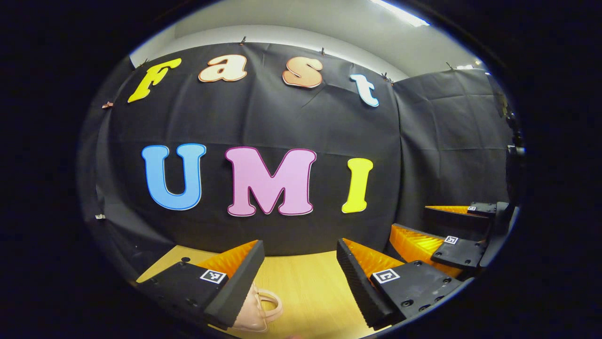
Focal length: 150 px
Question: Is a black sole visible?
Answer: No.

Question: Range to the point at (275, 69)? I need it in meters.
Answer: 0.592

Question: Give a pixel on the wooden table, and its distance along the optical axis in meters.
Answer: (305, 282), 0.494 meters

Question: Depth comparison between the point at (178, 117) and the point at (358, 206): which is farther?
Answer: point at (358, 206)

